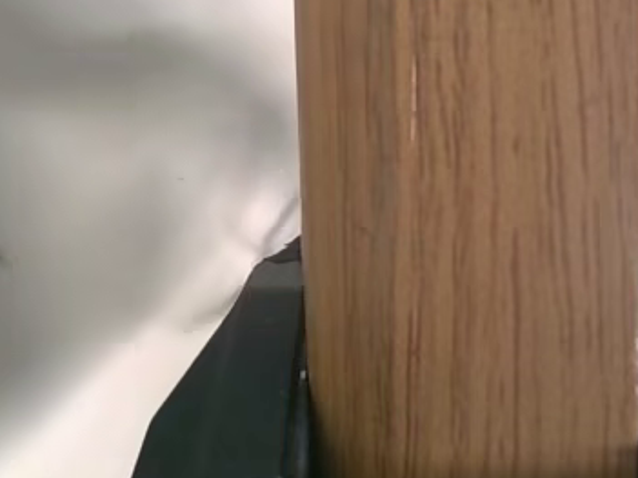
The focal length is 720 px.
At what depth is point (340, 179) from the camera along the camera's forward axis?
6.1cm

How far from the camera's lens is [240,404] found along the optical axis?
0.211 feet

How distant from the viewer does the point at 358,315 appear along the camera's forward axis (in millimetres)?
61

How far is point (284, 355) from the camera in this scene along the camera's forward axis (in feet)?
0.23

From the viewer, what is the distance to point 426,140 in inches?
2.27

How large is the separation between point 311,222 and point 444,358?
17 mm

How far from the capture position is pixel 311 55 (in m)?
0.06

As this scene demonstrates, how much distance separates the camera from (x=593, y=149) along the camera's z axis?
0.06 metres

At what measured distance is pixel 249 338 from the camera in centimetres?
7.2

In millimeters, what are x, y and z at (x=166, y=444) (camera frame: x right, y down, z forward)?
(-13, 18, 63)

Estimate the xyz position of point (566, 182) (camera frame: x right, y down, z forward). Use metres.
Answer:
(0.020, -0.005, 0.057)

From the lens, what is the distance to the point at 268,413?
0.205 ft

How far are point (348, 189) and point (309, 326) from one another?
13 mm

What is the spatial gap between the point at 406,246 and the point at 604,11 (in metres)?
0.03

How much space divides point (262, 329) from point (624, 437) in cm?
3.5

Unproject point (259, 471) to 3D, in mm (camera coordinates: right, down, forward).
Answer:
(-5, 18, 58)

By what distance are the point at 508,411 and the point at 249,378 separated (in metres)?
0.02
